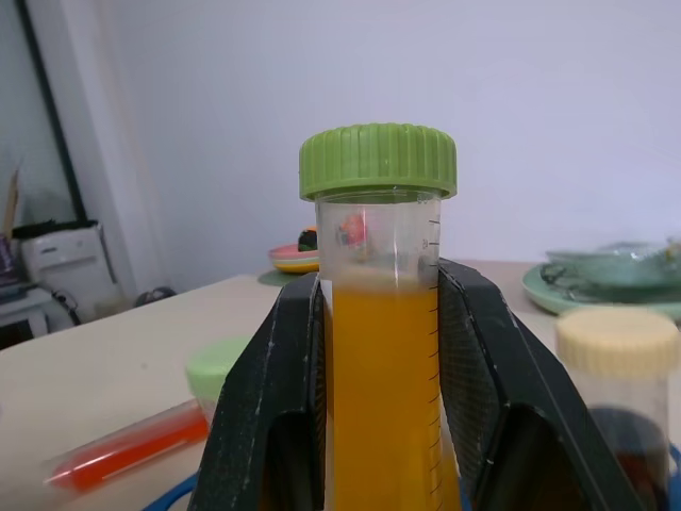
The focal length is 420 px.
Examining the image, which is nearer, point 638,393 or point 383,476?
point 383,476

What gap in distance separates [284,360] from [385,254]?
0.028 metres

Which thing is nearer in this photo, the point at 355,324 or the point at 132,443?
the point at 355,324

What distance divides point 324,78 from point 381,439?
80.2cm

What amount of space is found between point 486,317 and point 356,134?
0.038 m

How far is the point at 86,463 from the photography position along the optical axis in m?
0.277

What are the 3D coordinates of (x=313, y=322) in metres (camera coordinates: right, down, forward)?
(-0.004, 0.012, 0.074)

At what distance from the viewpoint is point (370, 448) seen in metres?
0.084

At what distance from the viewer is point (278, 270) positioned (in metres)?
0.860

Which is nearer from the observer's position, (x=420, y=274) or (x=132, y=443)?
(x=420, y=274)

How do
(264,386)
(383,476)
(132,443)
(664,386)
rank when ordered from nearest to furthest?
(264,386), (383,476), (664,386), (132,443)

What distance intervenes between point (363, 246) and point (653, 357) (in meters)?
0.105

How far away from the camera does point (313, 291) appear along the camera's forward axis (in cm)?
8.3

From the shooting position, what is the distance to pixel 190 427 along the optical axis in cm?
30.7

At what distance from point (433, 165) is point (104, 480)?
0.318 m

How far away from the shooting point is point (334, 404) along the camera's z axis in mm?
86

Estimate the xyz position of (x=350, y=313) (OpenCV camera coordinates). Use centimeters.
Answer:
(0.3, 1.1, 8.1)

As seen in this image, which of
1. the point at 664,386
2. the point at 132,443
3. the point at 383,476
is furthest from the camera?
the point at 132,443

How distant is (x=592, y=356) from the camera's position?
0.132m

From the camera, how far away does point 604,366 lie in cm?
12.9

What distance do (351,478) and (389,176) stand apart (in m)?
0.061

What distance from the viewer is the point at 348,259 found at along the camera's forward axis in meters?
0.081

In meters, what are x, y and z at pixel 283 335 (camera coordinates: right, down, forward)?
(-0.009, 0.013, 0.069)
